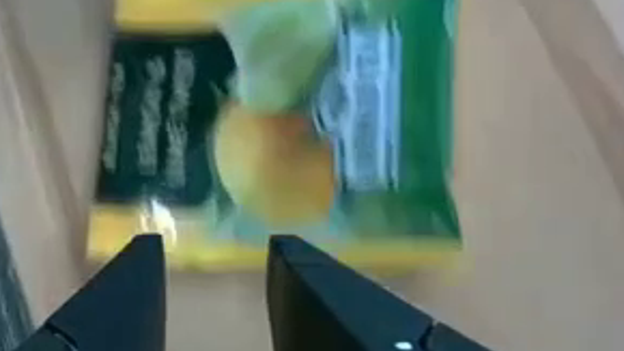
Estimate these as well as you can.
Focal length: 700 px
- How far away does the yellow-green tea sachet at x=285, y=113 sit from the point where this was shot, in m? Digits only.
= 0.15
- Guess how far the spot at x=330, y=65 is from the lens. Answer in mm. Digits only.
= 153
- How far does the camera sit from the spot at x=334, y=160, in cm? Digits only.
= 15
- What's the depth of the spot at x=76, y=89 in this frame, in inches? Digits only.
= 6
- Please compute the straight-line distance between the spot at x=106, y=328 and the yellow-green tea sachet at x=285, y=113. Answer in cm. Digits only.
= 9
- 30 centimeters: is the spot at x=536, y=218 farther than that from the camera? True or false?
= False
